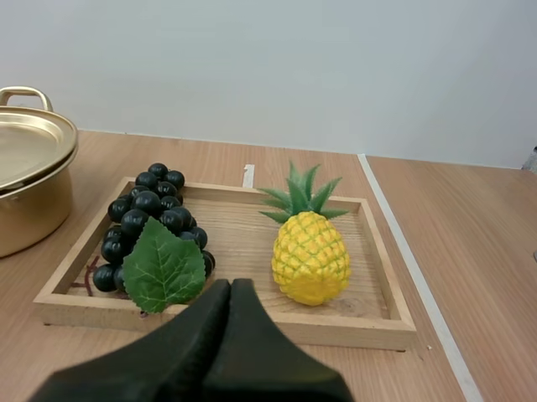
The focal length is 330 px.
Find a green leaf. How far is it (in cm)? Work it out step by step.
Location: (163, 265)
Edge pixels: (144, 312), (182, 237)
Apparent span = √((182 − 144)² + (312 − 237)²) = 84 px
Actual span ≈ 5.3 cm
Distance = focal length × actual span / apparent span = 330 × 5.3 / 84 = 20.8 cm
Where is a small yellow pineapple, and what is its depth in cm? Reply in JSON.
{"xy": [309, 254], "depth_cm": 21.9}
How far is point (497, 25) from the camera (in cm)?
38.7
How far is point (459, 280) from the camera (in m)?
0.30
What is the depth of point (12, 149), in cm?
26.9
